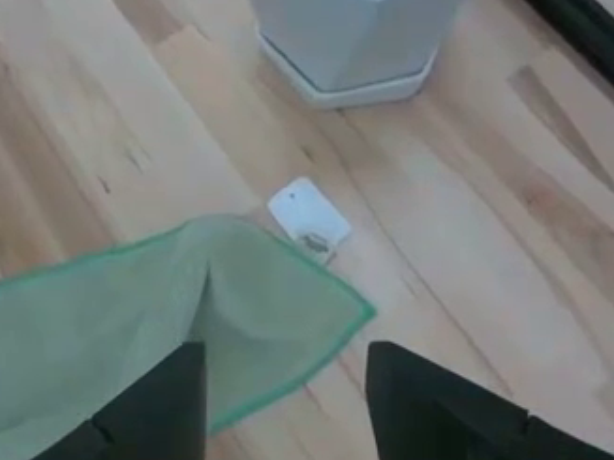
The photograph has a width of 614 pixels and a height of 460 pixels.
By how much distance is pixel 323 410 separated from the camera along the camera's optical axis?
0.37m

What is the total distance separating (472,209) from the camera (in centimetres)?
40.1

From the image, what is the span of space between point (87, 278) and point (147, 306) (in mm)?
48

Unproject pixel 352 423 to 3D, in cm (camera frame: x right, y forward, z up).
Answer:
(2.6, 36.4, -11.6)

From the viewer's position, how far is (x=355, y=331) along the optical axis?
380 millimetres

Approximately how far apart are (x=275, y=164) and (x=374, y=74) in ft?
0.28

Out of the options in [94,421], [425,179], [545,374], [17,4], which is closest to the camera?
[94,421]

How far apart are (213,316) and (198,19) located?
0.22m

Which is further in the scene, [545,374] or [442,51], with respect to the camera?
[442,51]

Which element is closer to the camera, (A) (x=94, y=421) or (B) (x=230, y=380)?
(A) (x=94, y=421)

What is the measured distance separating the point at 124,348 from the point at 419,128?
242 mm

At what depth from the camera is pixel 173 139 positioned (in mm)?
424

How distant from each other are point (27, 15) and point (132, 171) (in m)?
0.17

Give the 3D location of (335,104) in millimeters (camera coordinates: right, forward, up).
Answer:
(17, 418, 84)

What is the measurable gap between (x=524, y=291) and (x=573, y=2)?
192 mm

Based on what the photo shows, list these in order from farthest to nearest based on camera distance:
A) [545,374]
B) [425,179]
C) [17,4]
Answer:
[17,4]
[425,179]
[545,374]

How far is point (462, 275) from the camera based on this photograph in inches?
15.30

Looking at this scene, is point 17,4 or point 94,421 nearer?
point 94,421

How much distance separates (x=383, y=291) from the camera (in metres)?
0.39

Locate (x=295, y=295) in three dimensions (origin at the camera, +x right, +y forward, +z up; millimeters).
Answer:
(-8, 388, -42)

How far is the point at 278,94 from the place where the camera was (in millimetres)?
431

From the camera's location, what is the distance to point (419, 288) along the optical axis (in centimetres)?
38.7

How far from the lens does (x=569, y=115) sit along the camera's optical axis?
416 millimetres
